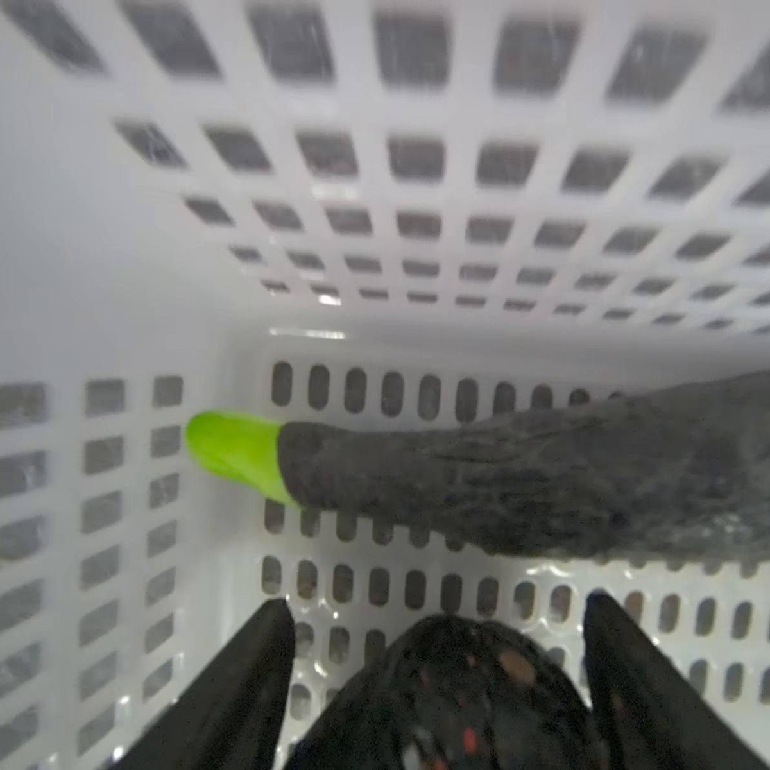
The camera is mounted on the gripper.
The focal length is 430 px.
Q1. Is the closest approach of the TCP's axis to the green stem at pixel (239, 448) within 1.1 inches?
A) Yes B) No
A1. B

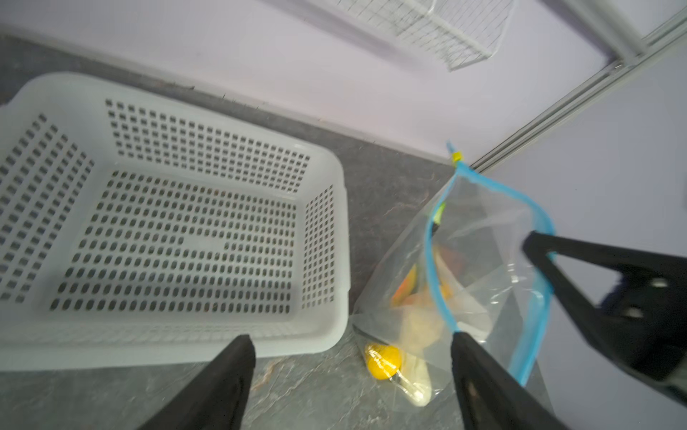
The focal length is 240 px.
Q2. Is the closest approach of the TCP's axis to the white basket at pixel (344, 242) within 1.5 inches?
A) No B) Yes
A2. A

